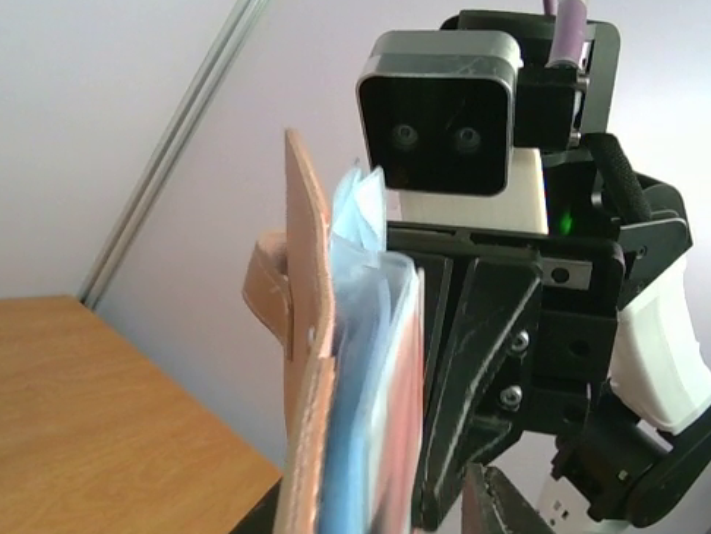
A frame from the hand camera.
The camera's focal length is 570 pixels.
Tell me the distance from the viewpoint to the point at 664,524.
It's roughly 29.3 inches from the lens.
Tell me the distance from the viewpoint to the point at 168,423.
It's roughly 32.2 inches from the lens.
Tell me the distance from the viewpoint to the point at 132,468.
It's roughly 27.5 inches from the lens.
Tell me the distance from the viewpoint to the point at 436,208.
It's roughly 7.9 inches from the lens.
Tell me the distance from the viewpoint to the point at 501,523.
It's roughly 2.7 inches from the lens.
